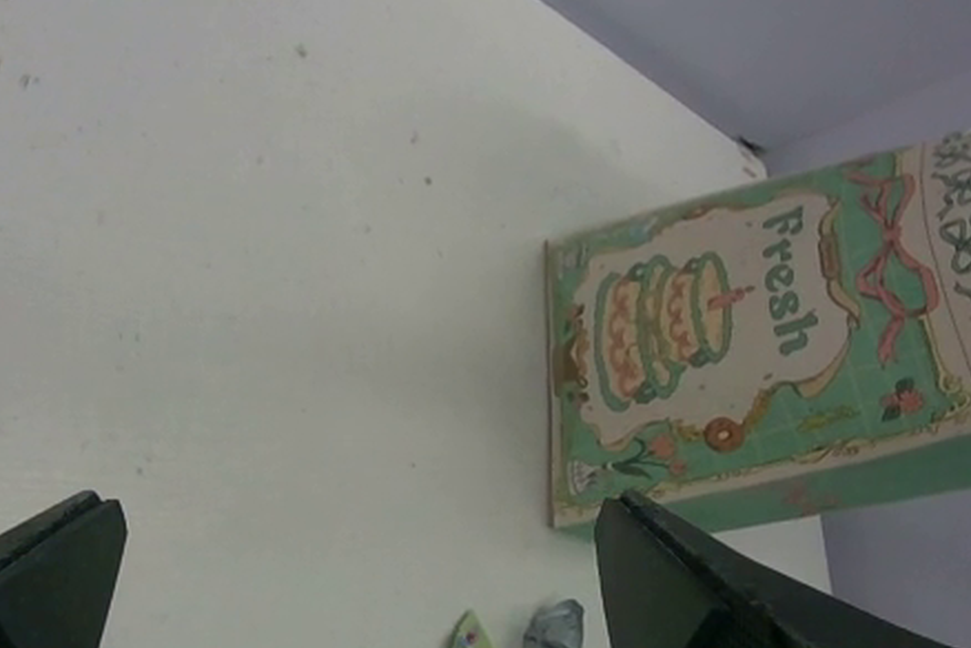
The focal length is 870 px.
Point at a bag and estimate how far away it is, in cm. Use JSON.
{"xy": [808, 342], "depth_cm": 43.8}
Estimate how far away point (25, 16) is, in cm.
36.3
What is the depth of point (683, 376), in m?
0.49
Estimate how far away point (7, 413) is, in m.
0.33
